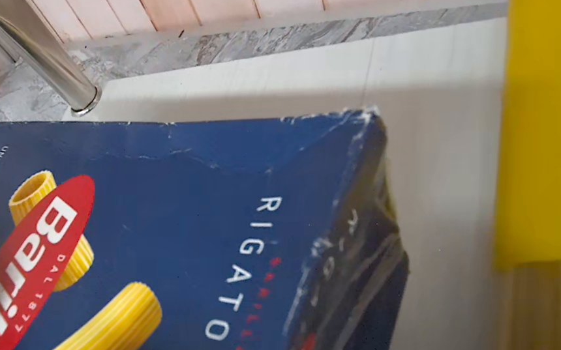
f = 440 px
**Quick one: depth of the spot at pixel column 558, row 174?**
Roughly 17.4 cm from the viewpoint.

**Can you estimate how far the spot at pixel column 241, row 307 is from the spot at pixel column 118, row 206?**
About 5.7 cm apart.

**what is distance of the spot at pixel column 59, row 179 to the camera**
It's about 15.1 cm away.

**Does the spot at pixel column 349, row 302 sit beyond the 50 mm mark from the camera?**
yes

